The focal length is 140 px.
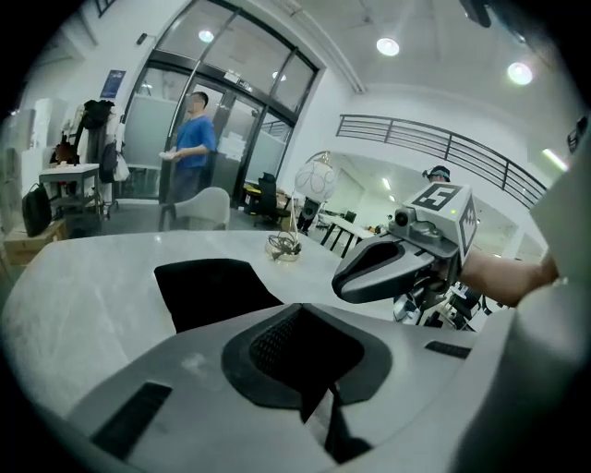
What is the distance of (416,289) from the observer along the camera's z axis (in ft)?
0.444

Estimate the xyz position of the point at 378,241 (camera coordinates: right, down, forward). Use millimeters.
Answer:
(104, 7, 169)

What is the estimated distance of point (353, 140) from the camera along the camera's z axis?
3.283 m

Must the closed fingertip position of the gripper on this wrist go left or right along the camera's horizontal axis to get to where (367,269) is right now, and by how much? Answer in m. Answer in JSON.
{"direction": "right", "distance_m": 0.063}

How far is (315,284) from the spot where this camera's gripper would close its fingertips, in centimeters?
36.2

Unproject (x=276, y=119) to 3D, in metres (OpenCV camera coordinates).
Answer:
(-0.538, -2.787, 2.755)

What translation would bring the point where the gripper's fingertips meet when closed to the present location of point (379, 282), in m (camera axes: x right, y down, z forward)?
(0.066, -0.011, 0.004)

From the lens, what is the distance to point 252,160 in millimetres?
2910

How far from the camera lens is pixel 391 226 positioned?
0.173 m

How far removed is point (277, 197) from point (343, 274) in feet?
10.174

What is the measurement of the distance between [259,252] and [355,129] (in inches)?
177.06

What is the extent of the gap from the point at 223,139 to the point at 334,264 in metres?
3.108

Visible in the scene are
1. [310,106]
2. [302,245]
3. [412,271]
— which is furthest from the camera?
[310,106]

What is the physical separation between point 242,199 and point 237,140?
1.314 metres

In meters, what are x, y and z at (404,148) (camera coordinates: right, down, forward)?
(2.476, -2.057, 2.486)

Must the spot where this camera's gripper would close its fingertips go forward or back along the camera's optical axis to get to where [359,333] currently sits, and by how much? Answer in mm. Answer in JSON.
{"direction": "back", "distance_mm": 50}

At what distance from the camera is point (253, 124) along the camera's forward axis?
246.1 centimetres

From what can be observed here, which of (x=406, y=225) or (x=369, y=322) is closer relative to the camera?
(x=369, y=322)

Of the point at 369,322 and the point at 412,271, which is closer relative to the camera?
the point at 369,322

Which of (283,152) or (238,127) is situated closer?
(238,127)

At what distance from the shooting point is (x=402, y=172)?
9.290 ft

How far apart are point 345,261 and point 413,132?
4.239m

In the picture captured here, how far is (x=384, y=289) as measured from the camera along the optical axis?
0.371 ft

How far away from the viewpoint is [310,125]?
3.018 meters

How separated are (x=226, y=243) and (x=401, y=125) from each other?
4.420 metres

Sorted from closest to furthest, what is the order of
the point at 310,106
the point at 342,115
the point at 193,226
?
1. the point at 193,226
2. the point at 310,106
3. the point at 342,115

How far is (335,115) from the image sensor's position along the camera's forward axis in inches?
130.77
